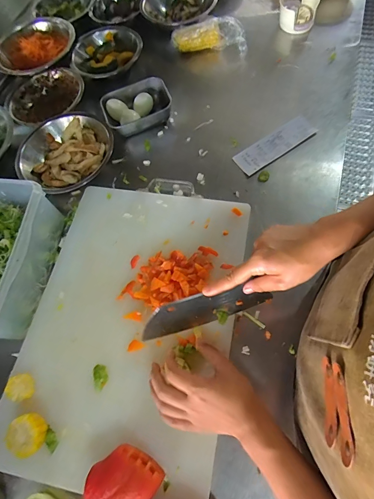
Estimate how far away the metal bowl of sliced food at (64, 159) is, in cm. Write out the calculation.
Edges: (17, 154), (112, 154)
True size: about 18.5 cm
Size in pixels = 112 - 17 = 95 px
Focal length: about 320 px
Depth = focal length * true size / size in pixels = 320 * 18.5 / 95 = 62.3 cm
